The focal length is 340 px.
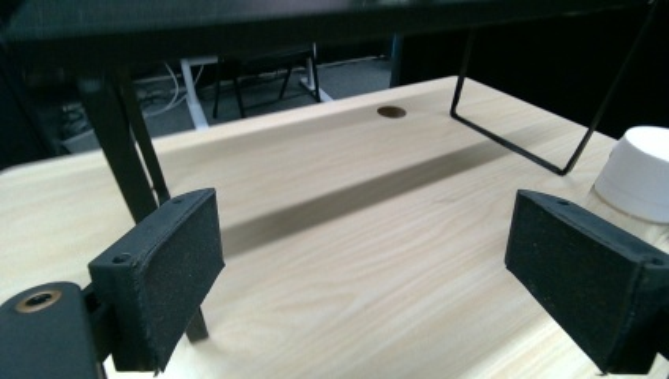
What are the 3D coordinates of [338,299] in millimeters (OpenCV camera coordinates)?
(3, 76, 239)

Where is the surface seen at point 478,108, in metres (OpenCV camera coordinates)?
(0.232, -0.132, 0.550)

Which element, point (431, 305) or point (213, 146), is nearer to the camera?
point (431, 305)

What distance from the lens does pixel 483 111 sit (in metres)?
0.539

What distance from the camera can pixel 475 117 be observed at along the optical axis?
0.517 metres

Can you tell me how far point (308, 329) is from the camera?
0.717 feet

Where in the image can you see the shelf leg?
(119,135)

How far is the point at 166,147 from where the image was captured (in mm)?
405

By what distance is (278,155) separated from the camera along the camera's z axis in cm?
39.7

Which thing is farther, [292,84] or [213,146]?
[292,84]

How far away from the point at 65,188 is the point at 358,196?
286 millimetres

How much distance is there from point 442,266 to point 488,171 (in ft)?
0.560

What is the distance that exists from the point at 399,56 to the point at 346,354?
1505 mm

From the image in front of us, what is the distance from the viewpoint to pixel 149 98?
89.48 inches

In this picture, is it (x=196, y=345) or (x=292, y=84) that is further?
(x=292, y=84)

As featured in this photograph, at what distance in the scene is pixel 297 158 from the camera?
0.392m

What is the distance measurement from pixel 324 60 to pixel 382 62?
0.581m

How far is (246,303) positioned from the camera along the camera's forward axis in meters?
0.231
